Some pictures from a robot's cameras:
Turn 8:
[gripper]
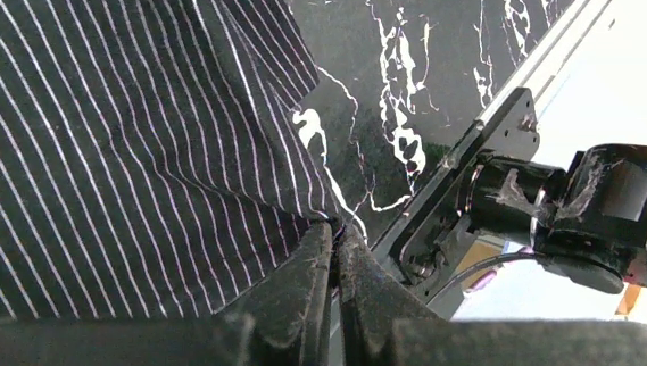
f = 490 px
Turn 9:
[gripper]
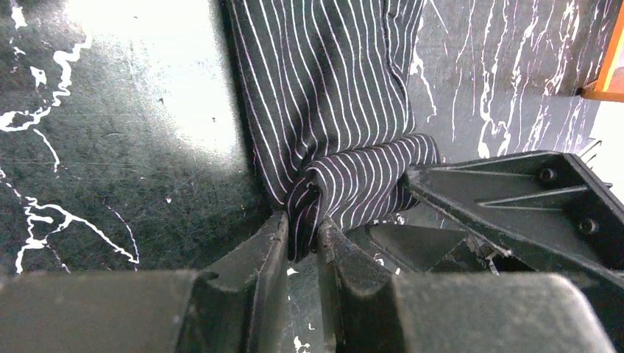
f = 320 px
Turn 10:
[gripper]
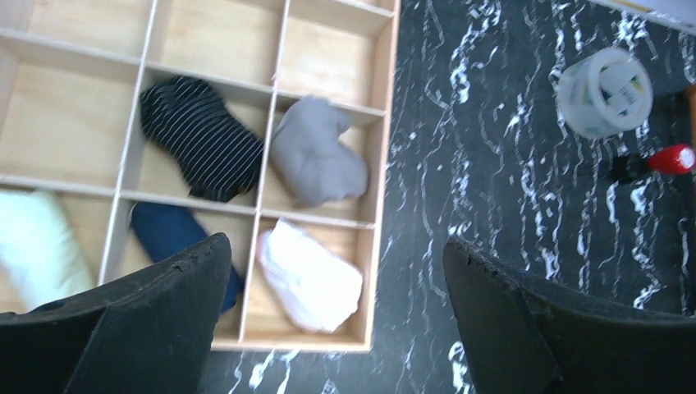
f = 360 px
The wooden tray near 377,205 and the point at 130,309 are 269 mm apart.
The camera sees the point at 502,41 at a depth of 462 mm.
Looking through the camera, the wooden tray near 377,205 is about 334 mm away.
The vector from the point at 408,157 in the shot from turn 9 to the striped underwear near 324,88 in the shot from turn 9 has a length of 55 mm.
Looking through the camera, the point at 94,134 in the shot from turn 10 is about 313 mm away.
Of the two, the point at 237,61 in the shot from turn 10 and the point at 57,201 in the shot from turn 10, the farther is the point at 237,61 in the shot from turn 10.
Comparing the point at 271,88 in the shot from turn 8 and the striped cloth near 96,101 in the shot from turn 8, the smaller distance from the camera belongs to the striped cloth near 96,101 in the shot from turn 8.
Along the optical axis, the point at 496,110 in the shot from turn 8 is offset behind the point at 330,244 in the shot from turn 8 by 274 mm.
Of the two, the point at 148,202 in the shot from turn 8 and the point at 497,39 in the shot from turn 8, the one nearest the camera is the point at 148,202 in the shot from turn 8.
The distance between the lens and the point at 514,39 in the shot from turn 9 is 252 mm.
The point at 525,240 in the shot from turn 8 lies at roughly 345 mm from the camera.
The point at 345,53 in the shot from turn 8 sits 269 mm from the camera.
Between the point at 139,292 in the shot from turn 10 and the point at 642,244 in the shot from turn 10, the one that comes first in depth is the point at 139,292 in the shot from turn 10.
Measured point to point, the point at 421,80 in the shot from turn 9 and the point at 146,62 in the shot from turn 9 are 155 mm apart.
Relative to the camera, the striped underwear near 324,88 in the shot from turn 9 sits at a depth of 144 mm.
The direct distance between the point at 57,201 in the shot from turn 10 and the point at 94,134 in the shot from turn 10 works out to 70 mm.
